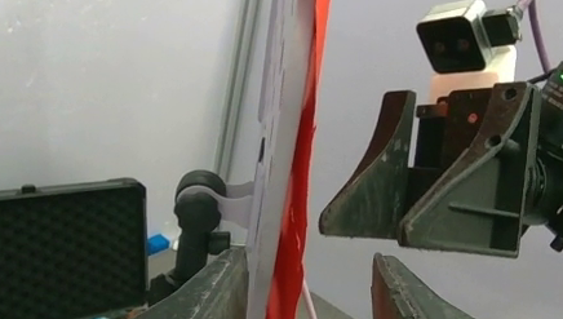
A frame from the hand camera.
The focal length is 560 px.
Prompt: Checking: how far is the spot at (364,200) from my camera right now?
Response: Around 334 millimeters.

Prompt: Find the depth of the spot at (504,147).
Response: Around 306 millimeters.

Prompt: what is distance of the spot at (54,233) to the camera
Response: Around 840 millimeters.

Prompt: Figure out the depth difference between the spot at (184,67) and the closer spot at (71,87)
Response: Around 166 millimeters.

Prompt: The spot at (320,306): less than 1400 millimeters from camera? Answer yes or no.
Response: Yes.

Prompt: Please tell me the depth of the spot at (105,158) as seen from the camera.
Response: Around 977 millimeters.

